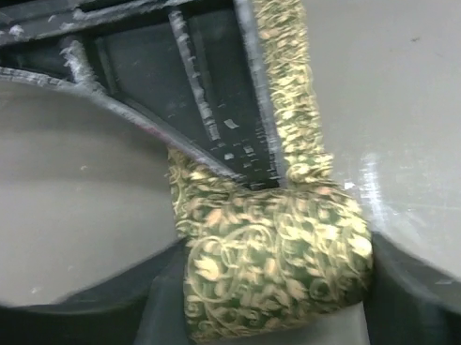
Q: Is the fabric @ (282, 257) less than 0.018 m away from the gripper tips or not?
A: no
